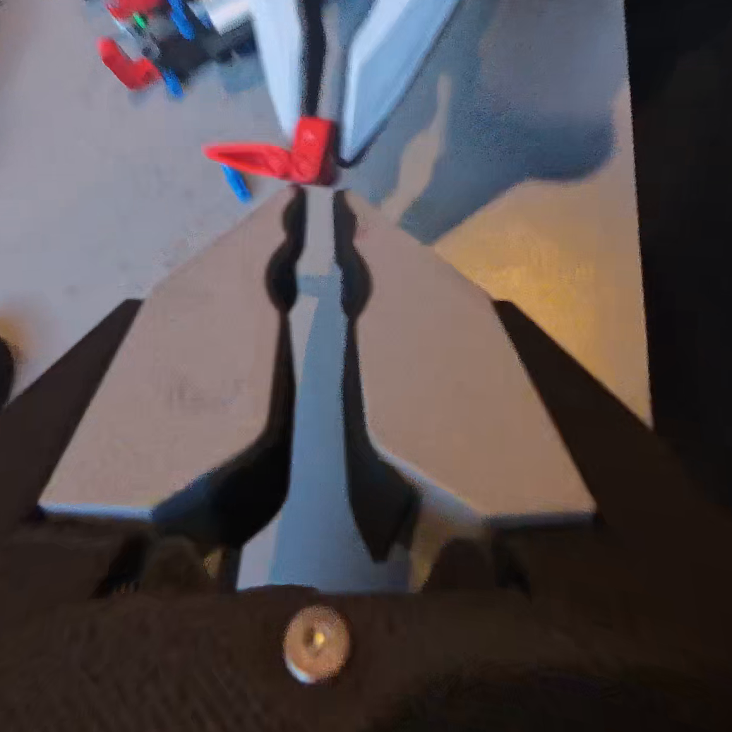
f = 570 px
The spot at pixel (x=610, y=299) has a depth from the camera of one hundred fifty-one millimetres.
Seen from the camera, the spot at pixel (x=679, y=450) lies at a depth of two hundred thirty-one millimetres.
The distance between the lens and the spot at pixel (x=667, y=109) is two hundred thirty-eight millimetres.
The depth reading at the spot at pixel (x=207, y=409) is seventy-eight millimetres.
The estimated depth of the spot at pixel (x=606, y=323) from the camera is one hundred fifty millimetres.
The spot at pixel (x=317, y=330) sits one hundred seventy-one millimetres from the camera.
